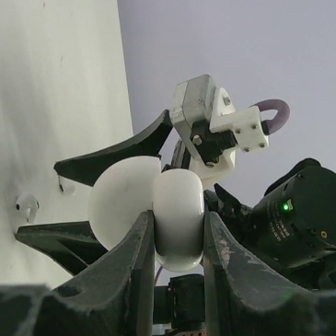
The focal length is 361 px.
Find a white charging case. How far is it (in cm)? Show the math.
Position in the image: (177, 202)
Endpoints: (178, 169), (178, 272)
Span in the image = 272 − 169 = 103 px
True span ≈ 4.0 cm
Distance from the camera = focal length × true span / span in the image = 361 × 4.0 / 103 = 14.0 cm
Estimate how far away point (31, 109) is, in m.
0.317
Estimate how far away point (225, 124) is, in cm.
20.6
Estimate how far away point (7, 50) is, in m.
0.283
